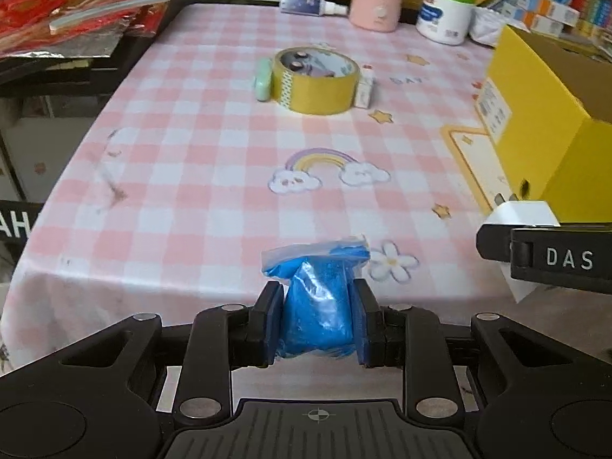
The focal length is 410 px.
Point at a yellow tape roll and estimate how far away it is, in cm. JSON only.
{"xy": [315, 78], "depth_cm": 38.6}
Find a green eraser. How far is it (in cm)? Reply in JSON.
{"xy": [263, 82], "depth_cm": 40.6}
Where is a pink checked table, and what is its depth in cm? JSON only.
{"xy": [210, 143], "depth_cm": 35.3}
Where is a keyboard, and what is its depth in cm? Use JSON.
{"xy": [80, 75], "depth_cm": 43.3}
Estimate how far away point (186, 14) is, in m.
0.609
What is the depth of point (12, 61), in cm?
36.9
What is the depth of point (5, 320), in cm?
25.0
